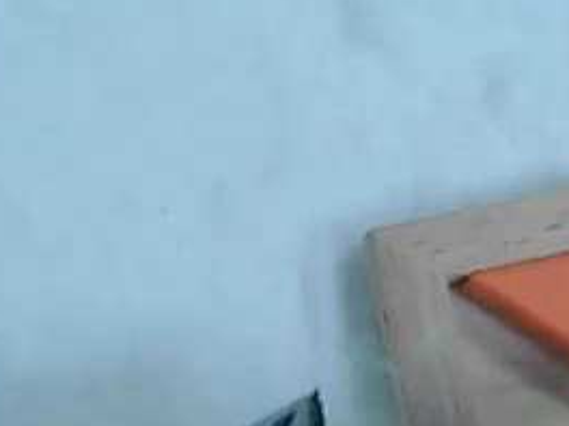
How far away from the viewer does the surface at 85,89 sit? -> Approximately 15.5cm
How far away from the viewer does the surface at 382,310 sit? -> Approximately 14.5cm
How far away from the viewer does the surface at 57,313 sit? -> Approximately 14.8cm
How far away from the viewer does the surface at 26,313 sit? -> Approximately 14.8cm
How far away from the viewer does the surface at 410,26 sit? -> Approximately 15.7cm
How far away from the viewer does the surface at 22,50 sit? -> Approximately 15.6cm
